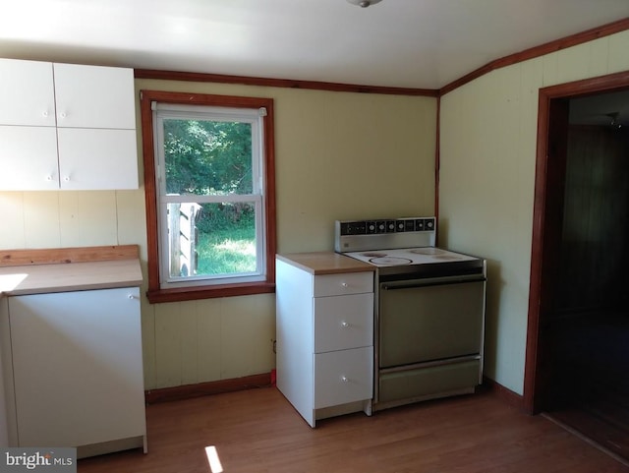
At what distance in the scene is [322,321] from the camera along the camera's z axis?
2.50 m

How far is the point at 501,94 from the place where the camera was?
9.07ft

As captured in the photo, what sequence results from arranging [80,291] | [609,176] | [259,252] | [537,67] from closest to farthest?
[80,291], [537,67], [259,252], [609,176]

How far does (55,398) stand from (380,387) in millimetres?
1663

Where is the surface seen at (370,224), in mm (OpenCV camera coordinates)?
(377, -80, 3127)

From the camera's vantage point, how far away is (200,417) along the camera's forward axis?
2682mm

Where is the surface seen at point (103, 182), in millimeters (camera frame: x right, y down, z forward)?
(-1100, -282, 2404)

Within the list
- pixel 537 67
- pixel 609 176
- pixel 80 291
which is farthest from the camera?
pixel 609 176

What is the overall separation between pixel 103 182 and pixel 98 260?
0.52 m

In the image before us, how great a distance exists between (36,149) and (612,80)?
9.13 ft

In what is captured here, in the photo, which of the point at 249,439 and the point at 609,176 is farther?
the point at 609,176

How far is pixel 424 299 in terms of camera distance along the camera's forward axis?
2.68 meters

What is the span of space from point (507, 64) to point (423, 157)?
2.92 ft

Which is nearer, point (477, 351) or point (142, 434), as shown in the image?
point (142, 434)

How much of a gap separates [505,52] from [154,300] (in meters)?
2.50

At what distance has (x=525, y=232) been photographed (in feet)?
8.69

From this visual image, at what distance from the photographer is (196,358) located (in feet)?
9.66

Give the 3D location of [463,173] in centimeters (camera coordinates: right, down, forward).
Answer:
(102, -43, 316)

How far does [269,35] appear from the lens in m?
2.24

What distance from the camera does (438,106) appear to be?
338 centimetres

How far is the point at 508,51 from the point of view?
258cm

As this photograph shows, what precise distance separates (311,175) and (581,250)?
10.6 ft

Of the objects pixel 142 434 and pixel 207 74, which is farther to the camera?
pixel 207 74
